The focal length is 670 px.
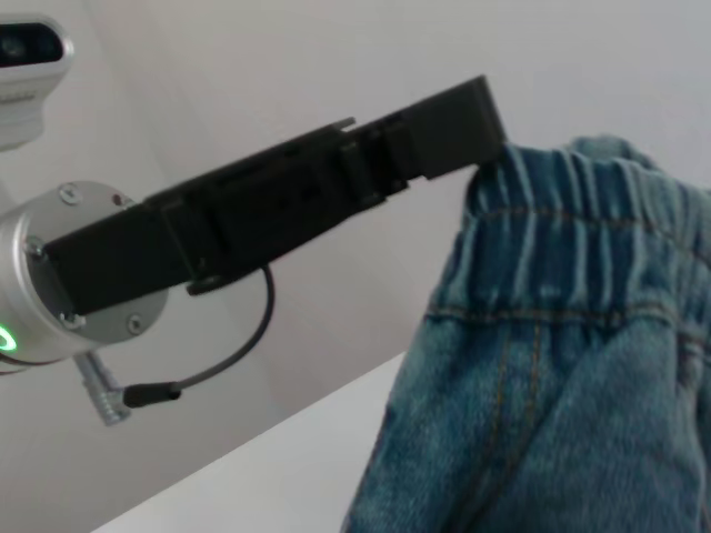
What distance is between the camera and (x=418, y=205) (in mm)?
603

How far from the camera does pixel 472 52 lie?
47.8cm

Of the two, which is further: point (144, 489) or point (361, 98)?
point (144, 489)

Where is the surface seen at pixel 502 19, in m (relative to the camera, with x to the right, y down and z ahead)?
(0.093, -0.165, 0.450)

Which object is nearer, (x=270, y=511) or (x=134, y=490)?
(x=270, y=511)

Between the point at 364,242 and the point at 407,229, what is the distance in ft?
0.249

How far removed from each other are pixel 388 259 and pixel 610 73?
313 millimetres

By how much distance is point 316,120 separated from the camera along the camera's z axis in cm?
65.9

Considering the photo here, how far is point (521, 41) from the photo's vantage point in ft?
1.468

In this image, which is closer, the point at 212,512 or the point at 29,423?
the point at 212,512

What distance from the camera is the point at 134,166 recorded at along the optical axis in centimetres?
94.1

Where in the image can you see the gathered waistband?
(557, 279)

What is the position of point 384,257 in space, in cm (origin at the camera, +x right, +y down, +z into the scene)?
(2.2, -1.1, 68.1)

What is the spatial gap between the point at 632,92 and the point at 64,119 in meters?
0.737

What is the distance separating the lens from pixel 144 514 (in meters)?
0.611

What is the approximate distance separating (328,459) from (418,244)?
20.9 cm

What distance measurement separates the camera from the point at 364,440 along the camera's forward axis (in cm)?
58.6

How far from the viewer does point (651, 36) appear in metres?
0.391
